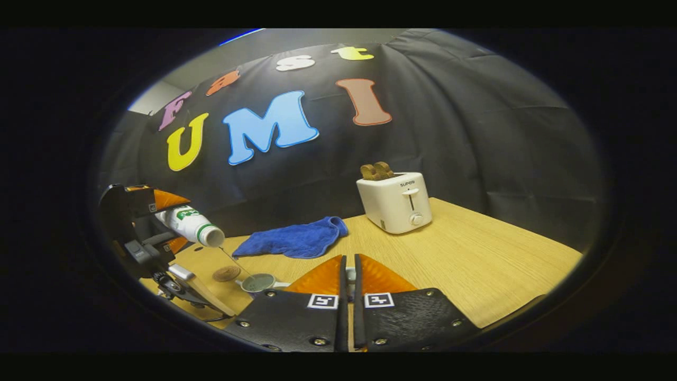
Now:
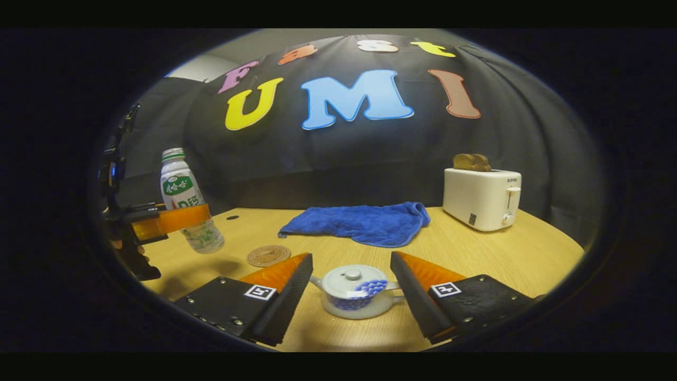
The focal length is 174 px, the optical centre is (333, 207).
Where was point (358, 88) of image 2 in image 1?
[269, 116]
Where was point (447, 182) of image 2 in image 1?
[360, 192]
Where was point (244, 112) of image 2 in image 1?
[181, 152]
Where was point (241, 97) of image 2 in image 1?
[177, 135]
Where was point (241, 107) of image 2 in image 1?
[178, 147]
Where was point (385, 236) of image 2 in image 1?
[307, 249]
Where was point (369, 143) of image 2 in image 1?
[286, 168]
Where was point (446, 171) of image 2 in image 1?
[357, 183]
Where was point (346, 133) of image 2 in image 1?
[265, 163]
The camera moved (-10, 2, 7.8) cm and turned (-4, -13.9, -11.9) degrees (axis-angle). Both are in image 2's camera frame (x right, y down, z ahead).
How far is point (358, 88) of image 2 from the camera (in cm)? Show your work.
Match in image 1: (269, 116)
Lens distortion: too large to triangulate
Depth ~ 45.7 cm
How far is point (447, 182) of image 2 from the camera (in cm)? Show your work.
Match in image 1: (360, 192)
Lens distortion: too large to triangulate
Depth ~ 42.5 cm
